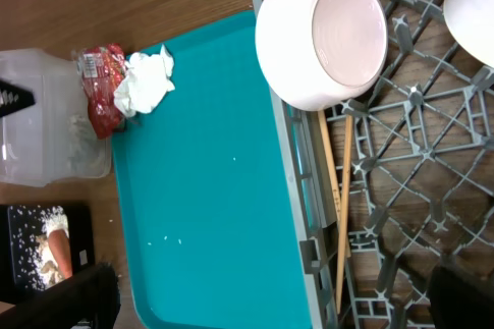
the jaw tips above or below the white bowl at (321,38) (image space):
below
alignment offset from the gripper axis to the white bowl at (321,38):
3 cm to the right, then 5 cm up
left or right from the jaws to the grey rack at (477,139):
right
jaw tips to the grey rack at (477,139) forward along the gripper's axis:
21 cm
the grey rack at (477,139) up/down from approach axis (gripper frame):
4 cm down
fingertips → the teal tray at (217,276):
38 cm
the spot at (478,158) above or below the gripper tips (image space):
above
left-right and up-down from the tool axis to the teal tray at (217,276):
8 cm to the left, then 26 cm down
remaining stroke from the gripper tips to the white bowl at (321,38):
19 cm
